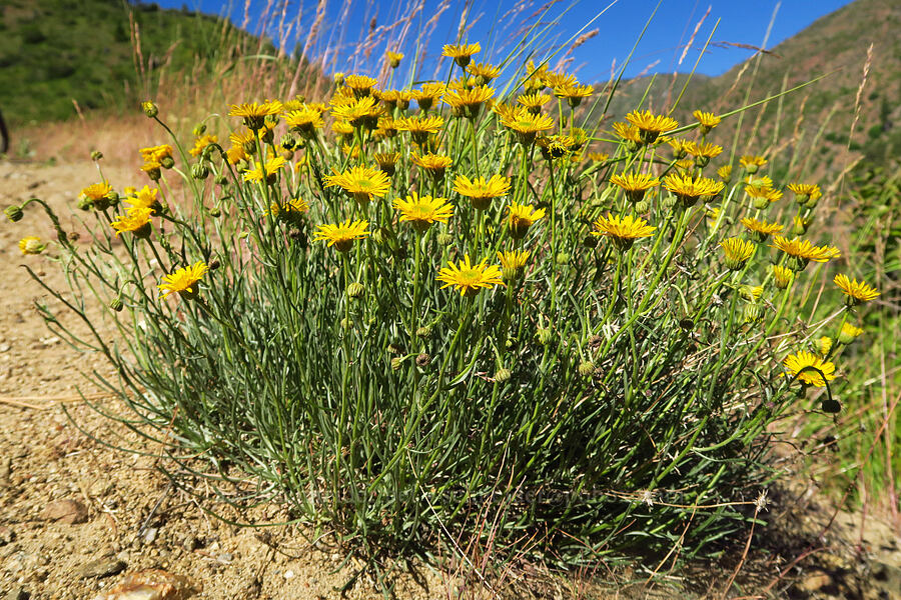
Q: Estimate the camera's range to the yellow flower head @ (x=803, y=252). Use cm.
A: That's 28.4 cm.
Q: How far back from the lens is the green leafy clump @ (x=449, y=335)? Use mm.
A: Looks like 308 mm.
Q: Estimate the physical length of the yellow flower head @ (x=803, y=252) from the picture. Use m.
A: It's about 0.033 m long.
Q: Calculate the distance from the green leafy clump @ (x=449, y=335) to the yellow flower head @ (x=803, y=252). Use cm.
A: Around 17.7 cm.
